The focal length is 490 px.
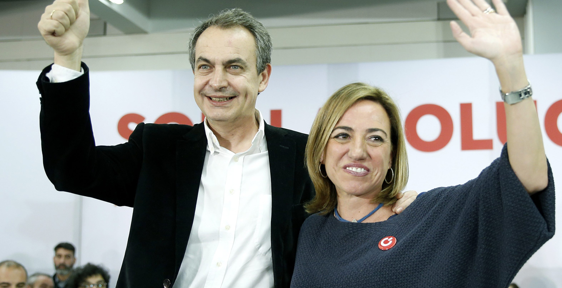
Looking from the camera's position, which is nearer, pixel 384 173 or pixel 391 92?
pixel 384 173

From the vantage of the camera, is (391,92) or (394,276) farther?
(391,92)

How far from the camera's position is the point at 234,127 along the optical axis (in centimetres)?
211

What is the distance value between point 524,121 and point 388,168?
706 mm

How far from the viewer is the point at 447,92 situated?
3.72 metres

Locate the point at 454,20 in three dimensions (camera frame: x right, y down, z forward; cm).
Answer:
(182, -130, 520)

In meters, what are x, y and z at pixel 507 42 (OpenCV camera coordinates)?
(0.53, -0.24, 1.17)

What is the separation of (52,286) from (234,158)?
2680 millimetres

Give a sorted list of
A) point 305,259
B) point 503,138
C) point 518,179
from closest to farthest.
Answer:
point 518,179, point 305,259, point 503,138

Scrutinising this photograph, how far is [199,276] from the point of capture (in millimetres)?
1890

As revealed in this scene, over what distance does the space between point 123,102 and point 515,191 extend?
135 inches

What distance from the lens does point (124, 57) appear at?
18.8 ft

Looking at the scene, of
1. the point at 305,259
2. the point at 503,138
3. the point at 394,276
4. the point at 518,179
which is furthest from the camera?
the point at 503,138

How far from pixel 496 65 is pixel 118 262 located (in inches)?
134

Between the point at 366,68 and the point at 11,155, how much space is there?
2914mm

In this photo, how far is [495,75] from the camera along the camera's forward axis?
12.1 ft

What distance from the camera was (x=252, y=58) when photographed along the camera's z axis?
7.02 ft

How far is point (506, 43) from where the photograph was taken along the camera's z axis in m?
1.17

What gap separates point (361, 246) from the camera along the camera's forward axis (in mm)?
1620

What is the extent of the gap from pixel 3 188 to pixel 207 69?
2.78m

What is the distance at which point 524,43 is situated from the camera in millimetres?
5051

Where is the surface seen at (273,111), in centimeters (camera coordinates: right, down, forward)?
(-6, -26, 392)

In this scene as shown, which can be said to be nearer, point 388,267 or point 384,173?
point 388,267
